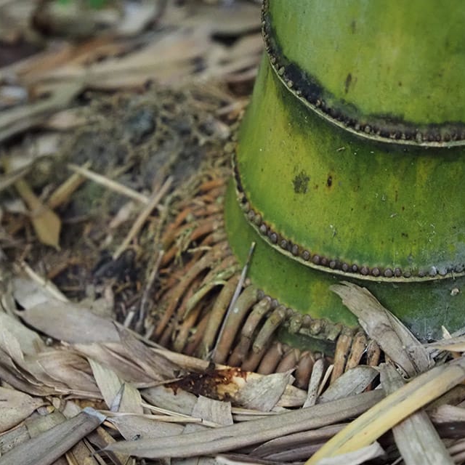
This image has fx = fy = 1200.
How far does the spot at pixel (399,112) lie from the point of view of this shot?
44.7 cm.
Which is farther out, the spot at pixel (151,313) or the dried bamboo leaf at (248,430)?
The spot at pixel (151,313).
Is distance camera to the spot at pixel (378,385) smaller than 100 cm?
Yes.
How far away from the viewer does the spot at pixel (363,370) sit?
49.1 cm.
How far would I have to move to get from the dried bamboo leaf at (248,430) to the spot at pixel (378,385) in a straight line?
5.6 cm.
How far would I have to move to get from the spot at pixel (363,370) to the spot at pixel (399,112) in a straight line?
11.1 cm.
